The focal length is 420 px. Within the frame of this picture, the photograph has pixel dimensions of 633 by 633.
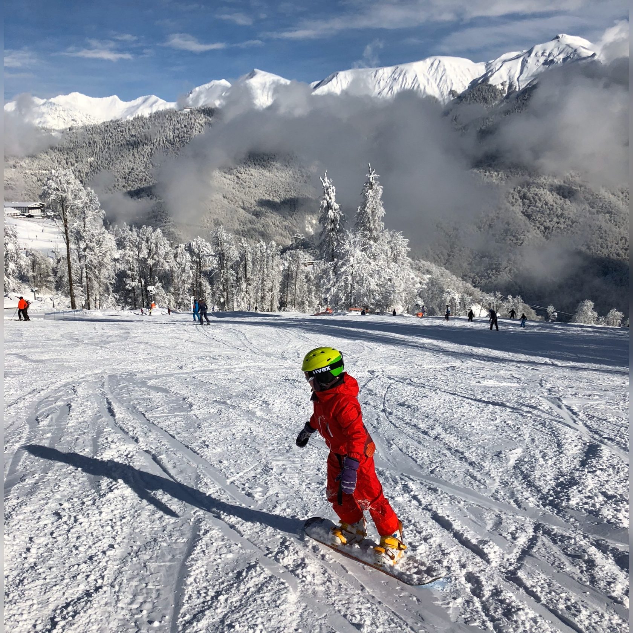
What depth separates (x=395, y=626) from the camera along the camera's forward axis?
2836mm

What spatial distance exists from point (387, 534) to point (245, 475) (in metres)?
2.08

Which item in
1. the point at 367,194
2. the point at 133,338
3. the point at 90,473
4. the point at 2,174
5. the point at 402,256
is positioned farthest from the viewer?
the point at 402,256

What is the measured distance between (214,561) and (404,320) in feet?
78.8

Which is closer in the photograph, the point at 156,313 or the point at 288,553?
the point at 288,553

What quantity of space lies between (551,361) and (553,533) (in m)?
10.6

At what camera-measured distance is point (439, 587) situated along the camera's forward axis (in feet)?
10.4

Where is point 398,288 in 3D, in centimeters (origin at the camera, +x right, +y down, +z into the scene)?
(779, -262, 3947)

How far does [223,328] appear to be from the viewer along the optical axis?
66.7 ft

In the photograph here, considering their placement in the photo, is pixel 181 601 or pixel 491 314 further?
pixel 491 314

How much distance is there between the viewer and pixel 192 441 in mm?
5961

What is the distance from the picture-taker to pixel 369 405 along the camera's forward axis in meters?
8.03

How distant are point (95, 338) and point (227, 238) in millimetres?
42899

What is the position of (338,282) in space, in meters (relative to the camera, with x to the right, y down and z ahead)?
(2.05, -3.14, 38.78)

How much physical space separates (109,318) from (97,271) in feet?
50.3

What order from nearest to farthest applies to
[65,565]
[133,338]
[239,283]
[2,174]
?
[2,174], [65,565], [133,338], [239,283]

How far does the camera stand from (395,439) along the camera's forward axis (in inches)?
245

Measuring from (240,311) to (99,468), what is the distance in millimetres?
30262

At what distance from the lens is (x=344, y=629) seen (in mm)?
2789

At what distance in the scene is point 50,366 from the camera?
11.0m

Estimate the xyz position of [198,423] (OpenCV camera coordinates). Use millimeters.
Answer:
(-1905, 1729, 6727)

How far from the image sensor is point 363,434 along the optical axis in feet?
10.6

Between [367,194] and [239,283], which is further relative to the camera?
[239,283]
